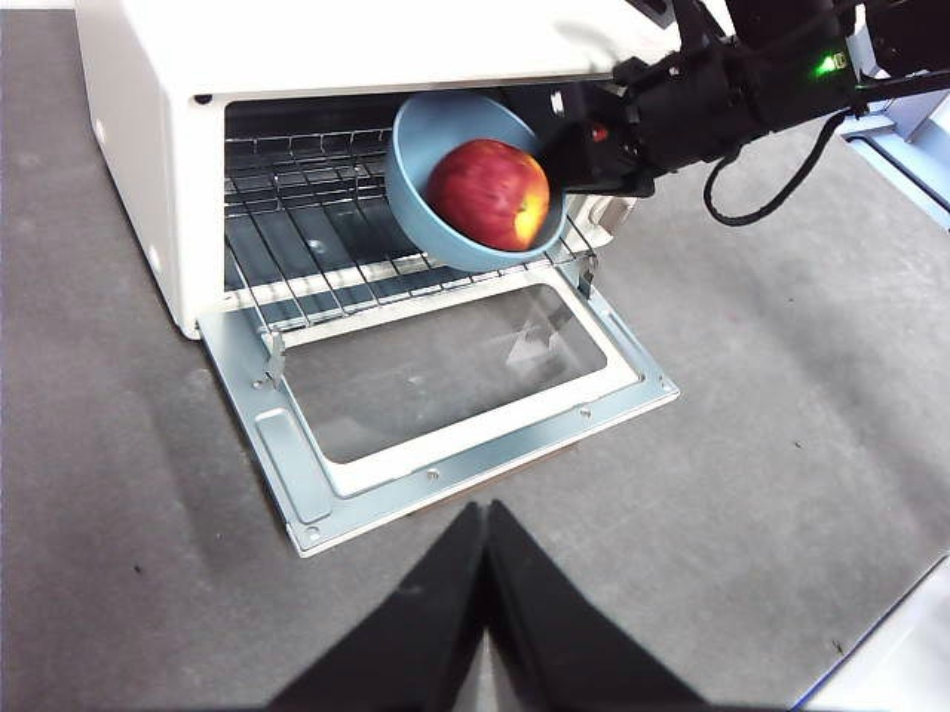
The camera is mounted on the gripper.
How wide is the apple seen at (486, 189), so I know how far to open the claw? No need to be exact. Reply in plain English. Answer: To grasp the apple seen at (486, 189), the gripper must open about 7 cm.
